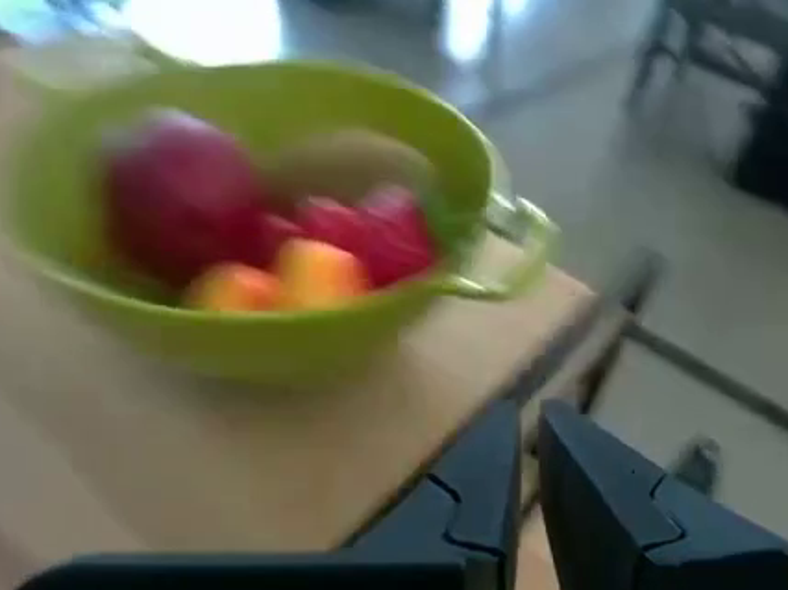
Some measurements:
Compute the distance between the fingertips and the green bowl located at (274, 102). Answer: The distance from the fingertips to the green bowl located at (274, 102) is 0.206 metres.
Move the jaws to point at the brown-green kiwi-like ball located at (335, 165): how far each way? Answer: To point right at the brown-green kiwi-like ball located at (335, 165), I need to shift 0.073 metres to the left and 0.031 metres up.
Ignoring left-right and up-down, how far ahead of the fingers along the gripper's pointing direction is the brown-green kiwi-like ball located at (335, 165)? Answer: The approach-axis offset between the TCP and the brown-green kiwi-like ball located at (335, 165) is 0.170 metres.
